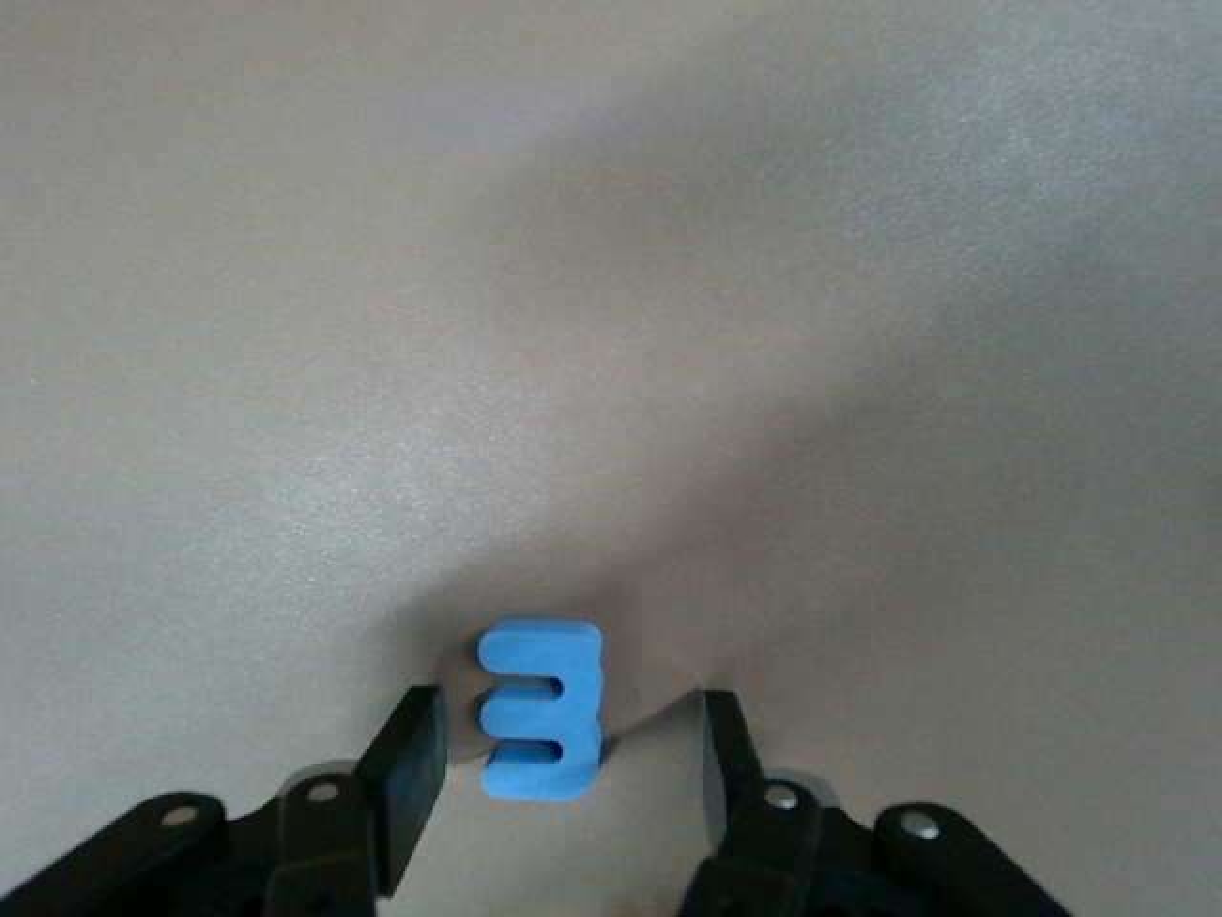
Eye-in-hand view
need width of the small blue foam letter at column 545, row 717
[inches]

0.9 in

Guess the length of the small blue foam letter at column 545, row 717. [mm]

38 mm

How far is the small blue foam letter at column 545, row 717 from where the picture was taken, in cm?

15.0 cm

